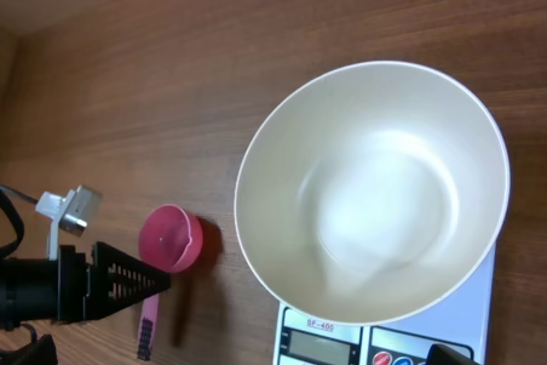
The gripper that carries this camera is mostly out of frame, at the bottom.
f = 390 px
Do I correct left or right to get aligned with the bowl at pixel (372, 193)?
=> right
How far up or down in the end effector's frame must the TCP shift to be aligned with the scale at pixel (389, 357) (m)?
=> down: 0.139 m
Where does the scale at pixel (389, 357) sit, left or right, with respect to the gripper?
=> right
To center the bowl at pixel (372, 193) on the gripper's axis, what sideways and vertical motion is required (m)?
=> right: 0.100 m, then down: 0.038 m
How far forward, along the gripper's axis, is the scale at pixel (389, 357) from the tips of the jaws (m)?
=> around 0.146 m
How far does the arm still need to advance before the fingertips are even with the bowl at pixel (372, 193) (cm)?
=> around 21.2 cm
